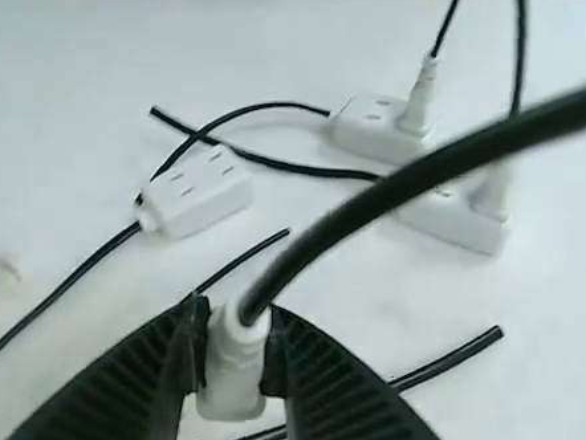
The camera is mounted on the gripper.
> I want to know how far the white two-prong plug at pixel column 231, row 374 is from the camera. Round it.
The distance from the camera to the white two-prong plug at pixel column 231, row 374 is 0.12 m.
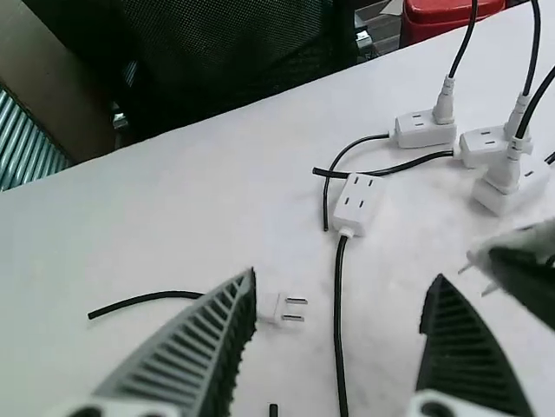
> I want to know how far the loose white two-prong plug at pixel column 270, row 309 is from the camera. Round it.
The distance from the camera to the loose white two-prong plug at pixel column 270, row 309 is 0.28 m.
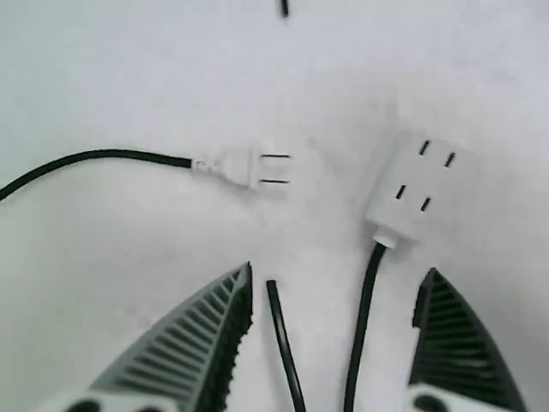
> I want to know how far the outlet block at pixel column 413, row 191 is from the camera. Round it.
The distance from the camera to the outlet block at pixel column 413, row 191 is 0.19 m.
